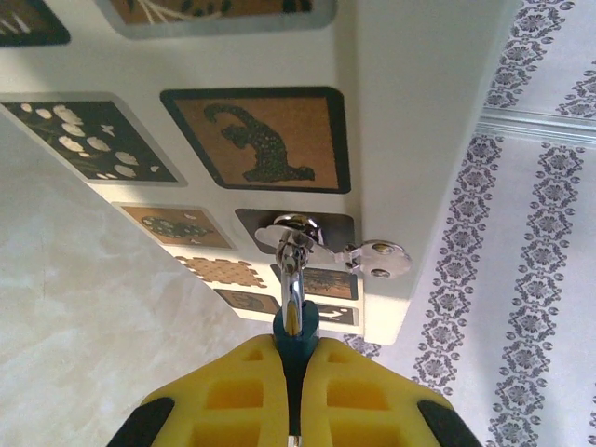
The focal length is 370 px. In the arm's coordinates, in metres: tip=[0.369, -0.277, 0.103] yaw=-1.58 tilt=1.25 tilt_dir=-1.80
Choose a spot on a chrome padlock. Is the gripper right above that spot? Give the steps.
Chrome padlock: at (296, 228)
Going straight down, the gripper lands at: (42, 279)
Gap right in the image ≈ 0.016 m
Gap up in the image ≈ 0.030 m
Image right, in the arm's axes = (cos(yaw), sin(yaw)) = (cos(-1.58), sin(-1.58)) = (-0.009, -1.000)
Image up, in the arm's axes = (-sin(yaw), cos(yaw)) = (1.000, -0.009)
Move = gap right × image right + gap up × image up = 0.016 × (-0.009, -1.000) + 0.030 × (1.000, -0.009) = (0.030, -0.016) m
Goal = tip + move = (0.369, -0.277) + (0.030, -0.016) = (0.399, -0.293) m
Length of the move = √(0.030² + (-0.016)²) = 0.034 m
Lined up (within 0.02 m)? 0.034 ≥ 0.02, so no
